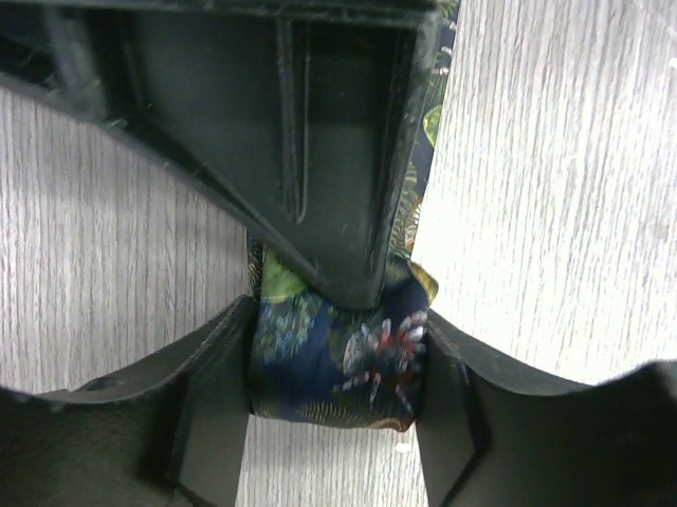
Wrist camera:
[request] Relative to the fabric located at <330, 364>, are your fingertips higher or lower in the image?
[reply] higher
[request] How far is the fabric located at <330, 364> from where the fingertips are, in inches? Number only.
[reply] 1.6
